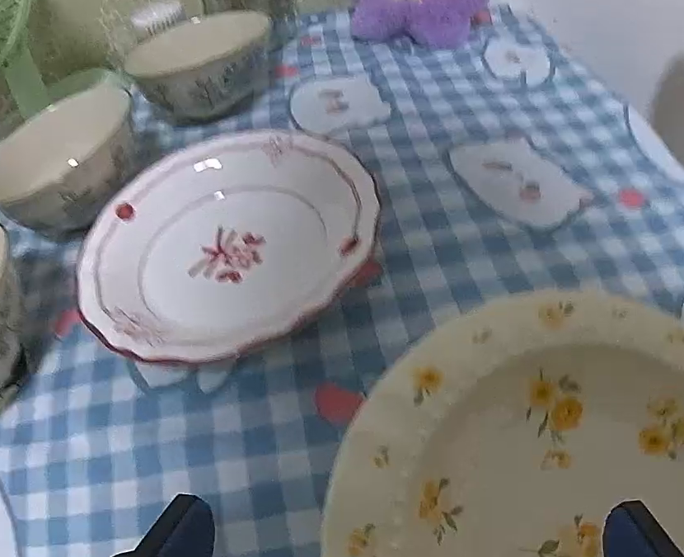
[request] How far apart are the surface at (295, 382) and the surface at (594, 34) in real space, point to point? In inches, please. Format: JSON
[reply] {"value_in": 25.2}
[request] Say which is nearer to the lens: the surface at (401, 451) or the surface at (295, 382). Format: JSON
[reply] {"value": "surface at (401, 451)"}
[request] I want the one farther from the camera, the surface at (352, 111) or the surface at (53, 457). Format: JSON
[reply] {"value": "surface at (352, 111)"}
